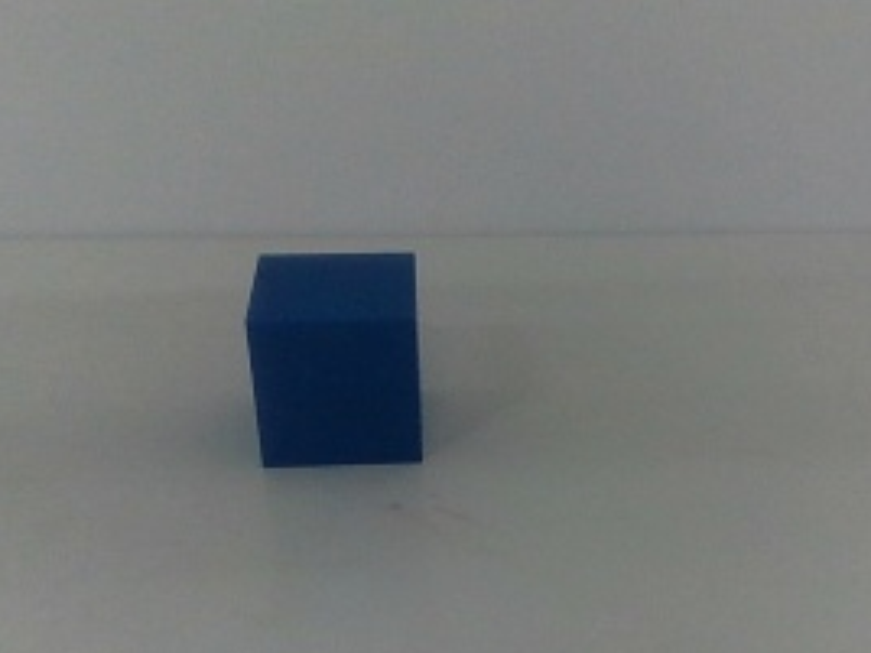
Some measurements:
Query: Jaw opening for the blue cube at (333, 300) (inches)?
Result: It's about 2.0 in across.
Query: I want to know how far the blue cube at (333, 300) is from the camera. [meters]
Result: The camera is 0.453 m from the blue cube at (333, 300).
